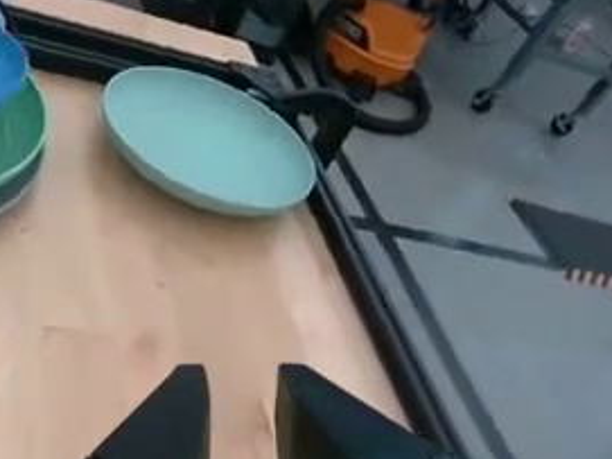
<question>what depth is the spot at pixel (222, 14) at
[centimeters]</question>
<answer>It's 296.4 cm away.</answer>
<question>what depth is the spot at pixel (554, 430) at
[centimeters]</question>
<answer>It's 215.2 cm away.</answer>
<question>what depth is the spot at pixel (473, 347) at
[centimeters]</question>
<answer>It's 226.8 cm away.</answer>
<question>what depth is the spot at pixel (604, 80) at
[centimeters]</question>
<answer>It's 411.1 cm away.</answer>
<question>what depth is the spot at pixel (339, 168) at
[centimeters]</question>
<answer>It's 273.2 cm away.</answer>
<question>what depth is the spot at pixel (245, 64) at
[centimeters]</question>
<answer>It's 78.9 cm away.</answer>
